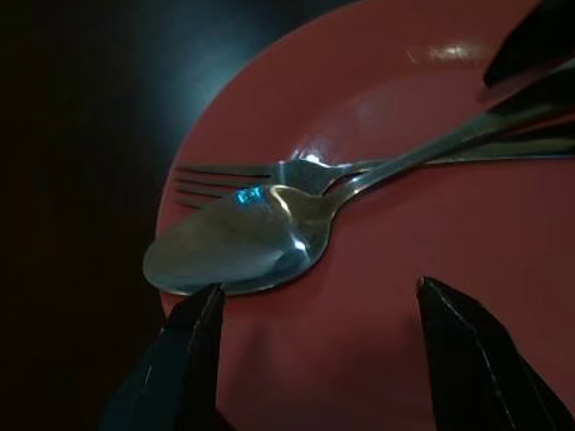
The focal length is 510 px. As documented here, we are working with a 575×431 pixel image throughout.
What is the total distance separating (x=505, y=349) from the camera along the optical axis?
81 mm

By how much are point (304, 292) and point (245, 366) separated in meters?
0.030

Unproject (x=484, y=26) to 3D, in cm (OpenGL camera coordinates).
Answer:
(7.6, 7.3, -20.2)

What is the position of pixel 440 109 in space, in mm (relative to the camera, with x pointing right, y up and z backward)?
(56, 39, -191)

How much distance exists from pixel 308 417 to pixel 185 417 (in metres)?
0.064

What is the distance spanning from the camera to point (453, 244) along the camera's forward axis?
0.159 m

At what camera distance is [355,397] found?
13.5cm

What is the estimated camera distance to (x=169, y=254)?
0.167 meters

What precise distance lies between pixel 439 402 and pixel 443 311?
1.7 cm

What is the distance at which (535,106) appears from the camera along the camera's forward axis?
180 mm

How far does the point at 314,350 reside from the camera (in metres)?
0.142

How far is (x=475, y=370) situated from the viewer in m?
0.081

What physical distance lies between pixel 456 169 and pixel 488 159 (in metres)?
0.011

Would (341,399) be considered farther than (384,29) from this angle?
No

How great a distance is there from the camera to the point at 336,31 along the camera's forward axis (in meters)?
0.210

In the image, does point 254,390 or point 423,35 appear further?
point 423,35

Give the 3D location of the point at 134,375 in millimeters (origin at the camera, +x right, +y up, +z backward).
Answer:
(-23, -25, -77)

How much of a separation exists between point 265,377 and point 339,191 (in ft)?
0.233

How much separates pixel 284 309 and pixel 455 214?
63 millimetres

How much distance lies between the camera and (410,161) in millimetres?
177

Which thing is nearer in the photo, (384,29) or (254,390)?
(254,390)
